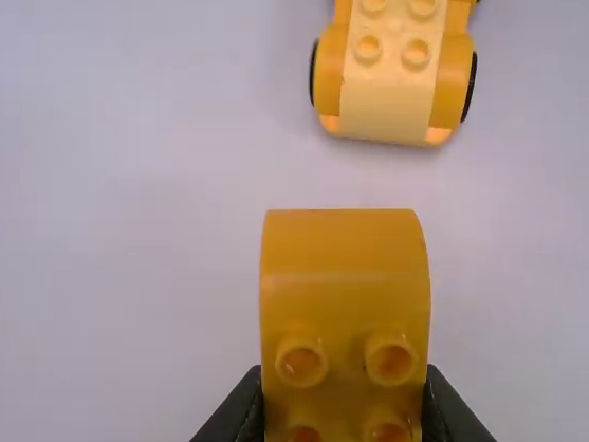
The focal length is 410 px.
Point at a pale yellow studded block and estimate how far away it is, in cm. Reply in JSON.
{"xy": [399, 19], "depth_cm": 14.0}
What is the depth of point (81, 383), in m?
0.200
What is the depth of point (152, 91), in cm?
19.3
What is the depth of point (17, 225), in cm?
20.3
